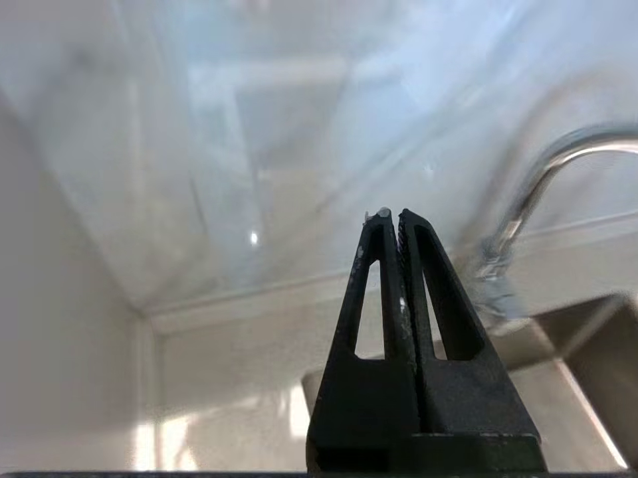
Q: Pixel (534,267) is how far from pixel (214,455)? (in millimetres) No need to be exact. Don't use digits.
A: Five hundred six millimetres
Q: In three-dimensional space, how far apart are pixel (605,239) and pixel (636,279)? (in millimetres) No need to be exact. Don't use digits.
A: Seventy-nine millimetres
Q: Identify the one closer to the camera: pixel (214,455) or pixel (534,267).
A: Pixel (214,455)
